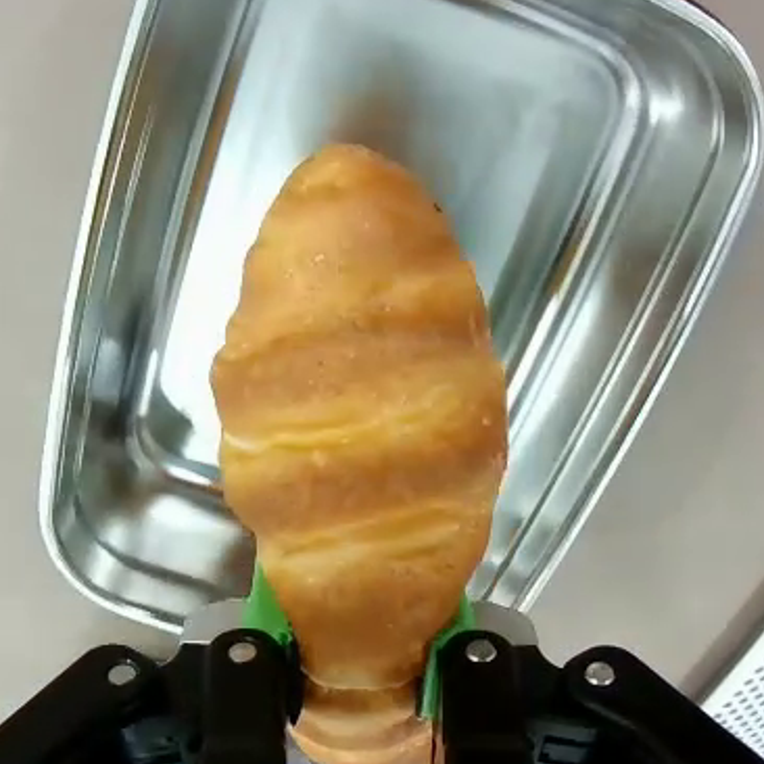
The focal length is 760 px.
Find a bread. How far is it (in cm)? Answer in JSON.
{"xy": [355, 374], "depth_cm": 10.9}
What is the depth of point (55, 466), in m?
0.173
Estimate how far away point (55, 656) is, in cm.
28.0
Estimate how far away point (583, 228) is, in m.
0.197
